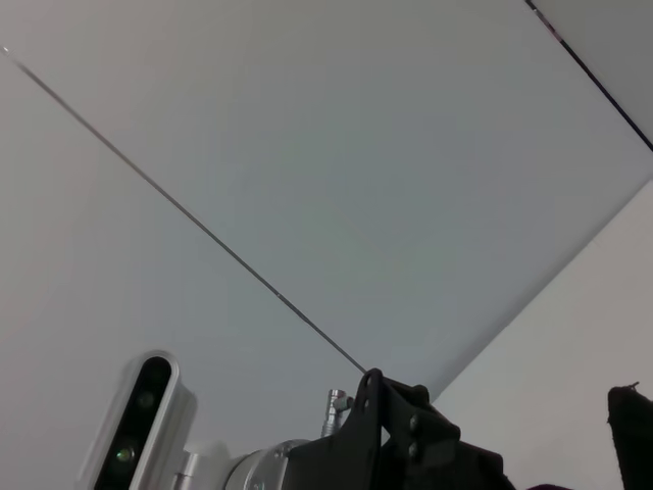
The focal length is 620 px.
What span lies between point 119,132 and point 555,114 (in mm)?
467

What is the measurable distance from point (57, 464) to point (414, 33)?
60.6cm

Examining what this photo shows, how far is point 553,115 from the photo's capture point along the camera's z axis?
0.692 metres

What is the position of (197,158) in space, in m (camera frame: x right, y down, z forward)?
(-0.141, -0.091, 0.640)

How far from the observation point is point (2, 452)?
67.4 centimetres

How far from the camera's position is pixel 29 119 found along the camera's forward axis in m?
0.606

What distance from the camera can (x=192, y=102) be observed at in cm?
62.8

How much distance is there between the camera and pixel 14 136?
60.8 centimetres

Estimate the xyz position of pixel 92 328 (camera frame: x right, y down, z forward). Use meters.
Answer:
(-0.256, 0.087, 0.661)

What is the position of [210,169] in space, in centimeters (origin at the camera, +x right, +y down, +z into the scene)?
(-12.8, -8.0, 64.4)

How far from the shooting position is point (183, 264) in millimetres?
661

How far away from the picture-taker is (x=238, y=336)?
68.8 centimetres

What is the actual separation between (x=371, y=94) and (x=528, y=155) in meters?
0.192

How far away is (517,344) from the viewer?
0.678m

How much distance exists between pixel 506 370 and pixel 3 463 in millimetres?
552

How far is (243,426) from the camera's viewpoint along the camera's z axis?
0.712 meters

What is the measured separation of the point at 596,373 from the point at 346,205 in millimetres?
296

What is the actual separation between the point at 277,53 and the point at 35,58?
0.231 m
